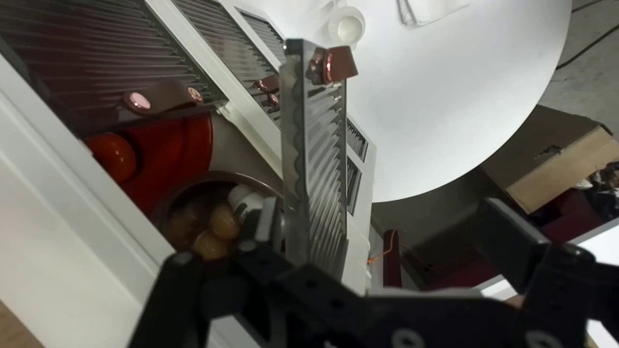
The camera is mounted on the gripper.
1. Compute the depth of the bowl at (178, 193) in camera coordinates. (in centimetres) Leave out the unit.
39.0
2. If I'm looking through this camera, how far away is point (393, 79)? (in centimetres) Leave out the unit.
90.8
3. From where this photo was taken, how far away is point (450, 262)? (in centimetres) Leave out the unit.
185.8
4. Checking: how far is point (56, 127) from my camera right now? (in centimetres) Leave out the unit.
18.2
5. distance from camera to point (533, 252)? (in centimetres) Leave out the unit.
12.4
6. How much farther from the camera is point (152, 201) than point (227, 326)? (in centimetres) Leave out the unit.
25.6
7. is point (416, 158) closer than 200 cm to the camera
Yes
